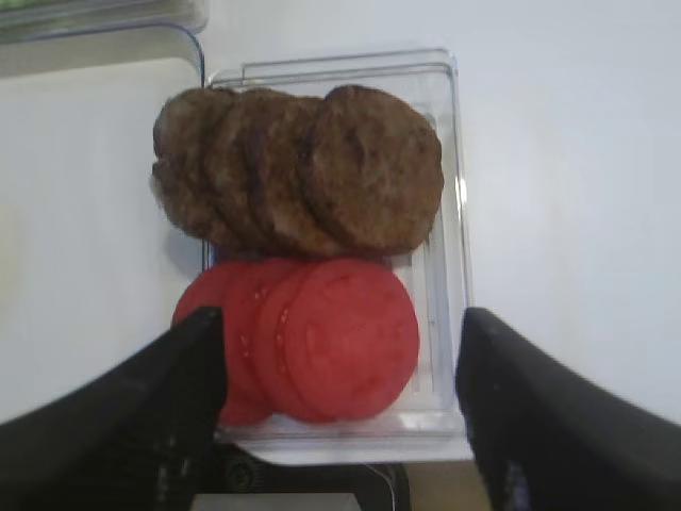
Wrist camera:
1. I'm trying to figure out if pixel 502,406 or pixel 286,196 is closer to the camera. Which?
Looks like pixel 502,406.
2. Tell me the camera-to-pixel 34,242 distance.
Roughly 324 millimetres from the viewpoint.
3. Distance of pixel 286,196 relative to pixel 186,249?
approx 96 millimetres
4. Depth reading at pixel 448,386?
Approximately 284 millimetres.
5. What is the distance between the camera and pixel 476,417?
About 108 millimetres.
